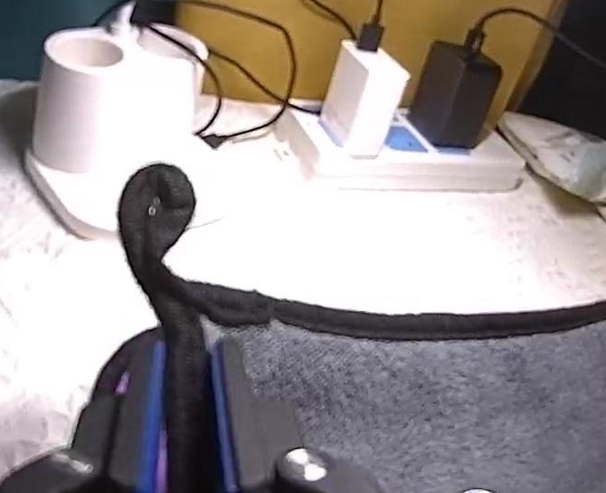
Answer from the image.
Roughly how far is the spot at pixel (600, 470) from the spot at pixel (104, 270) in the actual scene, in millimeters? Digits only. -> 213
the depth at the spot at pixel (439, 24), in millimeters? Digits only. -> 374
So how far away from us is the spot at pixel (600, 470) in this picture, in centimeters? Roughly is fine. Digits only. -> 14
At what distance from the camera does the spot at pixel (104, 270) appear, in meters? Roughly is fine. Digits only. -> 0.24
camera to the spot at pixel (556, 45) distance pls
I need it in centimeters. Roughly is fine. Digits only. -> 47
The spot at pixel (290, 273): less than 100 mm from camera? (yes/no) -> No
